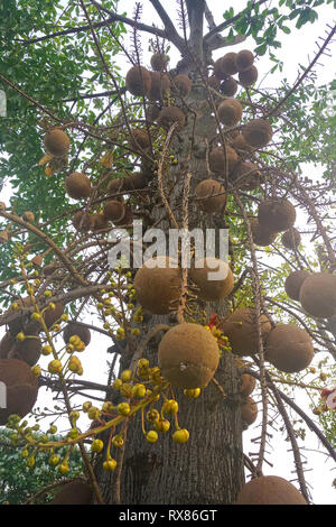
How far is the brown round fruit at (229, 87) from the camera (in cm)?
355.1
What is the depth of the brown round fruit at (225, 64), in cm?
331.2
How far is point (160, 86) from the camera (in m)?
3.019
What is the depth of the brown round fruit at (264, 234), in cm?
244.3
